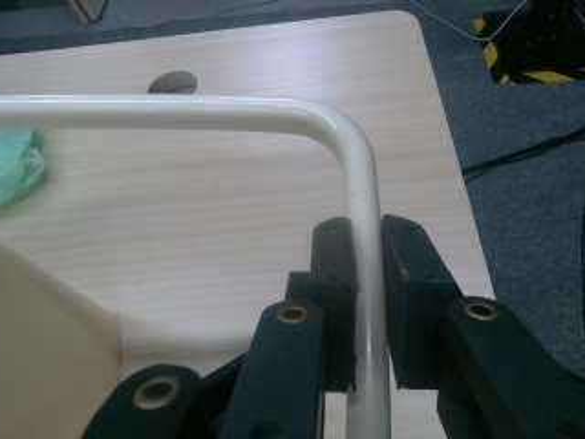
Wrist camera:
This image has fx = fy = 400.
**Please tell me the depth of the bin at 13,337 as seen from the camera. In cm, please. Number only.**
19.1

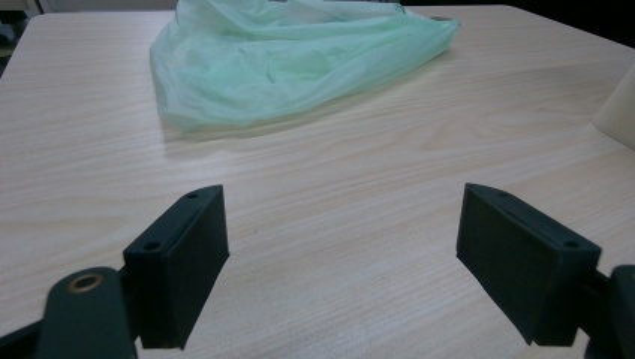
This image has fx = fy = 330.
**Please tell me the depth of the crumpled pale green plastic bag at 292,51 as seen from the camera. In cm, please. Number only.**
30.1

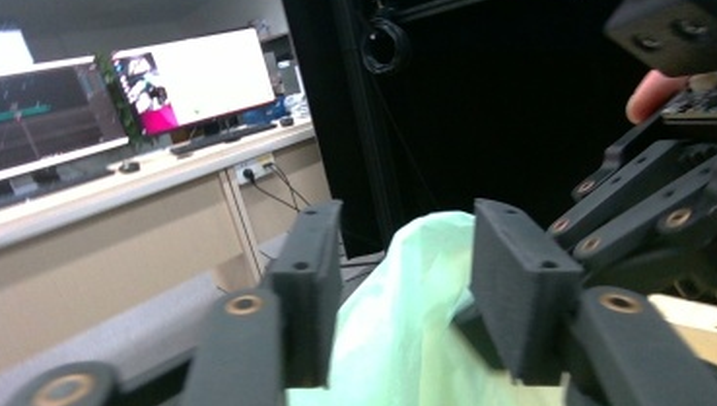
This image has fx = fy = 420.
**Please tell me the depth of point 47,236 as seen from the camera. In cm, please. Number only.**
129.0

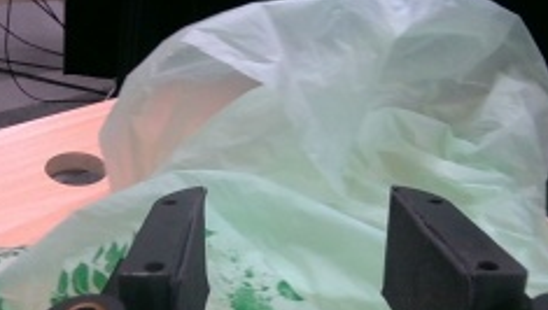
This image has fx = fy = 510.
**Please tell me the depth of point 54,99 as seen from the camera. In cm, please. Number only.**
176.5

